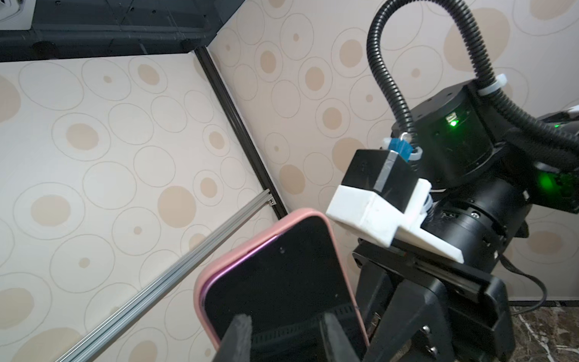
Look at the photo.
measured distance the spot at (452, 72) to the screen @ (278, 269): 24in.
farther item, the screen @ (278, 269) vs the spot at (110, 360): The spot at (110, 360).
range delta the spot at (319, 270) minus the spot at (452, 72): -16in.
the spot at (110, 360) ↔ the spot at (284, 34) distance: 32in.
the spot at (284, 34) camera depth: 28in.
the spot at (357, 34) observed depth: 24in.
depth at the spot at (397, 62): 24in.
